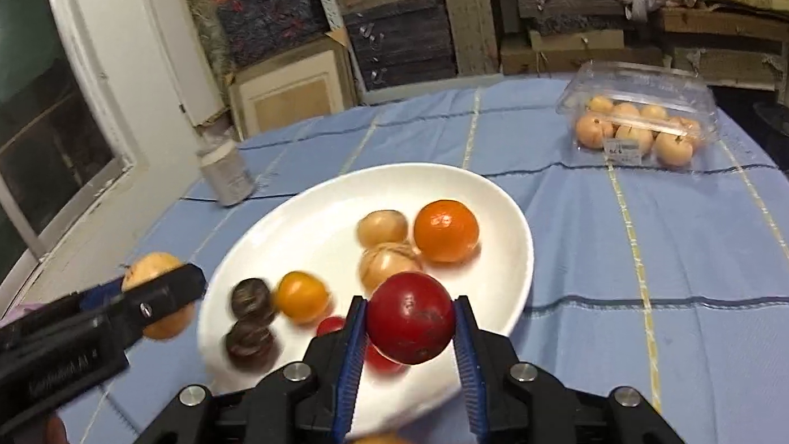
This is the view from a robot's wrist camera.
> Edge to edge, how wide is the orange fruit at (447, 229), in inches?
Approx. 1.8 in
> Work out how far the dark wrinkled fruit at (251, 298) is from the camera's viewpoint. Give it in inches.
Approx. 9.6 in
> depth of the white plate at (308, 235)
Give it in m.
Approx. 0.324 m
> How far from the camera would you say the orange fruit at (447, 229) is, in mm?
Approx. 234 mm
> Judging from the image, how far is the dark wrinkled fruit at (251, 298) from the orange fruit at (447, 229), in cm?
Approx. 15.7 cm
